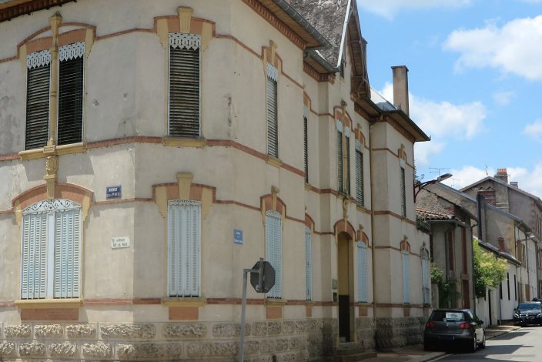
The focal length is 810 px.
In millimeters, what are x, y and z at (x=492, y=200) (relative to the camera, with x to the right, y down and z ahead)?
(21258, 1871, 78799)

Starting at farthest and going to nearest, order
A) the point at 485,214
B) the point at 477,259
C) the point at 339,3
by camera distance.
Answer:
the point at 485,214, the point at 477,259, the point at 339,3

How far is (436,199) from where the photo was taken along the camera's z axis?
4695 centimetres

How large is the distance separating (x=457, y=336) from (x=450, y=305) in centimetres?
1370

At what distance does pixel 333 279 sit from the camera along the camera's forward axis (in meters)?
23.9

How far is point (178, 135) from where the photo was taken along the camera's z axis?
16.6 metres

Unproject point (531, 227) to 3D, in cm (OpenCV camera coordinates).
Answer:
(2491, 444, 7859)

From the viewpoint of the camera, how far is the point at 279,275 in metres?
19.3

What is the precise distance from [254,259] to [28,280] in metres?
4.81

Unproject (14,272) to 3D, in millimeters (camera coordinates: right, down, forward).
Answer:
(-5527, 1963, 17470)

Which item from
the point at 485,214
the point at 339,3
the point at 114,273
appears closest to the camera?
the point at 114,273

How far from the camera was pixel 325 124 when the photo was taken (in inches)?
961

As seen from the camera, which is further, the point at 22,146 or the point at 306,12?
the point at 306,12

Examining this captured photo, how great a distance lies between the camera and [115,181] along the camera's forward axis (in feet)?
53.6

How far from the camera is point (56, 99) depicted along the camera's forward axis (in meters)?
17.4

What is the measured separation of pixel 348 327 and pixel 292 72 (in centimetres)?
949

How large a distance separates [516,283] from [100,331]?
5573 cm

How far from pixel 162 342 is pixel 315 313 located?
756 centimetres

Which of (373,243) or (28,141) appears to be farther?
(373,243)

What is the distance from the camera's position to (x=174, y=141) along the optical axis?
16.5 metres

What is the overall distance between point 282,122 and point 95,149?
17.2 feet

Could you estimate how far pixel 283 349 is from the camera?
18887 millimetres

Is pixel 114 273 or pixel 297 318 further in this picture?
pixel 297 318
